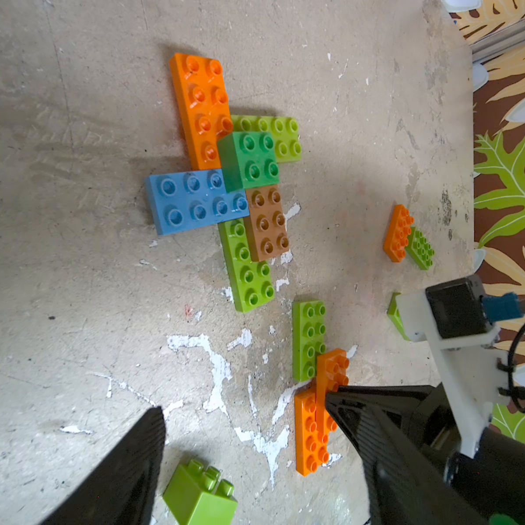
- If the photo were rotated 180 degrees, which side of the orange brick @ 195,71 would the square lime brick @ 309,312 be on, left or right?
= left
- Moving straight at a fixed speed, which of the square lime brick @ 309,312 or the orange brick @ 195,71 would take the camera more seconds to touch?
= the square lime brick
- With a horizontal ruler's zero at the left edge of the photo, which has the smaller reading, the orange brick @ 195,71 or the square lime brick @ 309,312?
= the orange brick
